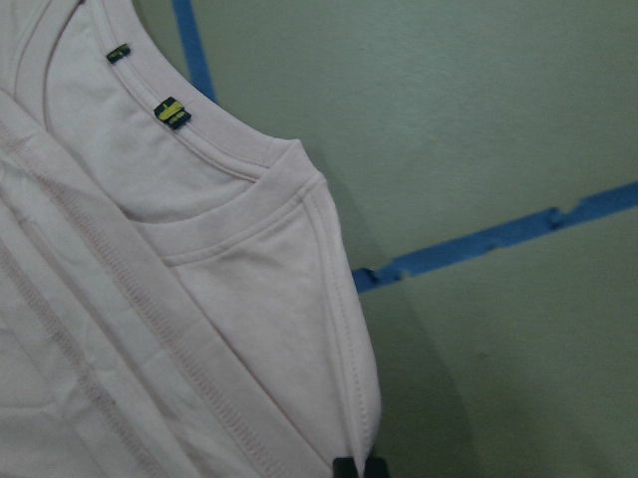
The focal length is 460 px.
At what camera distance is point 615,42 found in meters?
0.208

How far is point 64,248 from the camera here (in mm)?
210

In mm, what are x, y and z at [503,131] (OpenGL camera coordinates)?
(81, 46, -202)

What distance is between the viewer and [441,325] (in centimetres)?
18.3

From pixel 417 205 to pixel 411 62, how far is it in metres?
0.072

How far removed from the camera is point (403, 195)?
20.0cm

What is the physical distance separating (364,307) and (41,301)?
0.142 metres

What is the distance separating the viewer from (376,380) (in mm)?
166

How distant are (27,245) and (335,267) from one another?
0.474 ft

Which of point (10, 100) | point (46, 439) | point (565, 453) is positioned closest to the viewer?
point (565, 453)

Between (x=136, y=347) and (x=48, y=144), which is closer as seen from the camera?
(x=136, y=347)

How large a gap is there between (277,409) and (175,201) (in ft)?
0.333

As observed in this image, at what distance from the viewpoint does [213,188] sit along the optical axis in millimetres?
209

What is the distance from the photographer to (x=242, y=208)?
20.3 cm

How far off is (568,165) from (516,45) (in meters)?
0.064

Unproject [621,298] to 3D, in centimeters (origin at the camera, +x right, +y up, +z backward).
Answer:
(11.6, -2.3, -17.7)

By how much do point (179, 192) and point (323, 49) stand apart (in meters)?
0.098

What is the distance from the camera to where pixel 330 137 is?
212 millimetres

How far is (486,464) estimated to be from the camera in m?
0.168

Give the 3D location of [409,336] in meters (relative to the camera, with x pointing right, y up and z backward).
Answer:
(0.035, -0.039, -0.184)

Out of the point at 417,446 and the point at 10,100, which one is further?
the point at 10,100

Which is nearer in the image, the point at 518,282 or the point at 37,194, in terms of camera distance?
the point at 518,282

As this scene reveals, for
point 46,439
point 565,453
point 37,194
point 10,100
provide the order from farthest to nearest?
1. point 10,100
2. point 37,194
3. point 46,439
4. point 565,453
